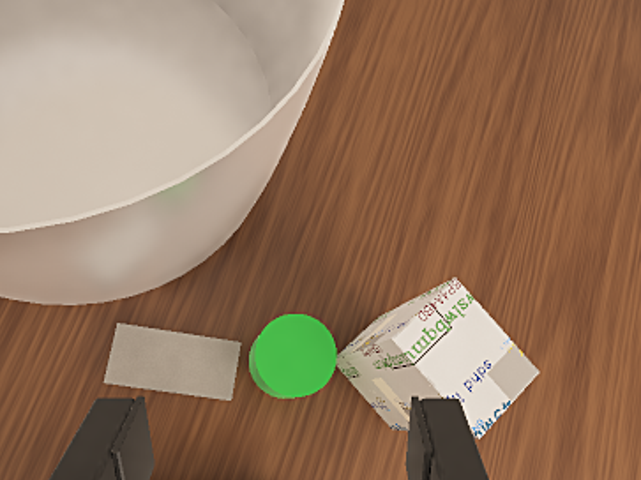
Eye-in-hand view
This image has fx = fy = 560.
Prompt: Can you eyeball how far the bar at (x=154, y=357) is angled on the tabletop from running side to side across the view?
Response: about 8 degrees

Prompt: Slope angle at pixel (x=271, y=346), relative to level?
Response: about 0 degrees

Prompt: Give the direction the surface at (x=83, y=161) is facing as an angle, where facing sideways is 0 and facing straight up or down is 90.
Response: about 90 degrees

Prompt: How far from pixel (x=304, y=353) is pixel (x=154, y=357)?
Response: about 3.4in

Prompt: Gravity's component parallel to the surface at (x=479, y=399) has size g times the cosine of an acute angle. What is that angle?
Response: about 90 degrees

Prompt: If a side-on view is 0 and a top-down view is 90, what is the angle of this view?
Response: about 69 degrees

